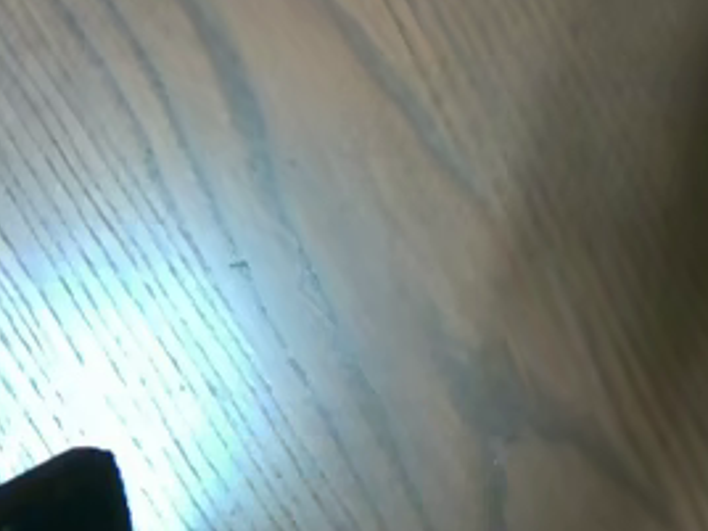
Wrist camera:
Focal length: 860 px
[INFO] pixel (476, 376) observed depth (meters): 0.315
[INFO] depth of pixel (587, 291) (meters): 0.312
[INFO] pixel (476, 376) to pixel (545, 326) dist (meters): 0.031
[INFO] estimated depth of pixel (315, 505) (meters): 0.318
